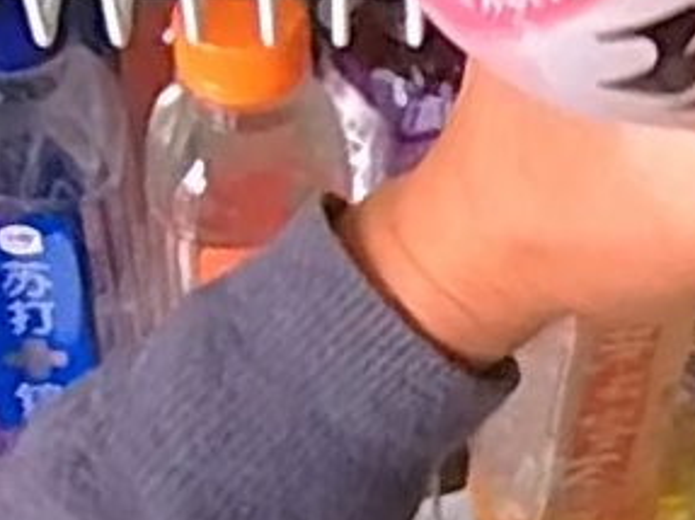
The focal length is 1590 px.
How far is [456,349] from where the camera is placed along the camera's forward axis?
285 mm

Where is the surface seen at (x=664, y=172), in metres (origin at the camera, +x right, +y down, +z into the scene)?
(0.048, -0.013, 0.239)

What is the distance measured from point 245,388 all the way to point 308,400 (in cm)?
1.2

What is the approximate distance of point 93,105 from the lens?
0.417 m

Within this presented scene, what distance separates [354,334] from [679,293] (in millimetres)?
63

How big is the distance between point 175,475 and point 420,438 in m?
0.045

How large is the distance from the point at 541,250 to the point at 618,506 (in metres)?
0.246

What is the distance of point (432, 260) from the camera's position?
0.285m

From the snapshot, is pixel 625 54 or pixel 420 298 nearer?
pixel 625 54

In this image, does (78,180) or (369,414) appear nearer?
(369,414)

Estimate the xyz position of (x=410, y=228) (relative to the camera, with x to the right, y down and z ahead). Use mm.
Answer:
(11, -6, 289)

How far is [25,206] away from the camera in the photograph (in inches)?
16.76

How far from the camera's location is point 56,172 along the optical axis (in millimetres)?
423

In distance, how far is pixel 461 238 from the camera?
11.02 inches

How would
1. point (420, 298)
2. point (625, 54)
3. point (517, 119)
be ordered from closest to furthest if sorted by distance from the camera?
point (625, 54) < point (517, 119) < point (420, 298)

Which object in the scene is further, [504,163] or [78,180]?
[78,180]

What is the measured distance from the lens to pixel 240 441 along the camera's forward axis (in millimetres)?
292

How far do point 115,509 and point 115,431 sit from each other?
0.59 inches

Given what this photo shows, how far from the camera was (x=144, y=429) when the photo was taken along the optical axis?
299 mm

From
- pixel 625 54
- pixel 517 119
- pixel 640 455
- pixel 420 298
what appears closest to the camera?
pixel 625 54

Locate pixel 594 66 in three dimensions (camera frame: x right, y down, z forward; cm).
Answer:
(2.6, -2.0, 16.6)

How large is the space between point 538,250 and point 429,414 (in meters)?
0.042

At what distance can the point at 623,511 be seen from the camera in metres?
0.497
